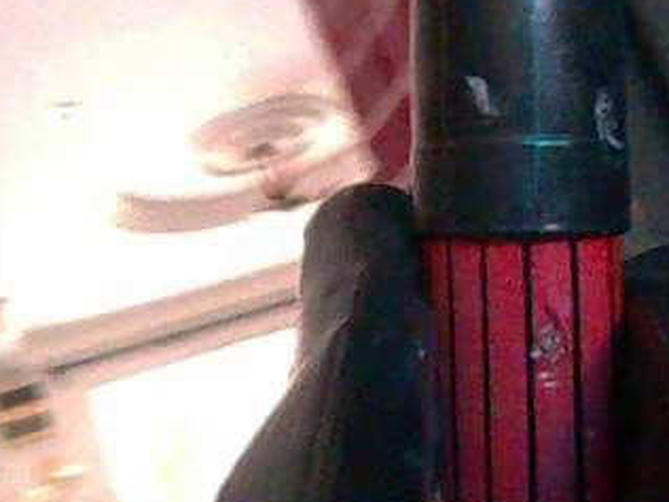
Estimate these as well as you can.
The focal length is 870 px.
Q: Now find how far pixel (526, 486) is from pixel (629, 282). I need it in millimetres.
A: 22 millimetres
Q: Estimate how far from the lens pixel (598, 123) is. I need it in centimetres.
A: 8.0 centimetres
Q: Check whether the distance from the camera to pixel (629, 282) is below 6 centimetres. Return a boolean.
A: false
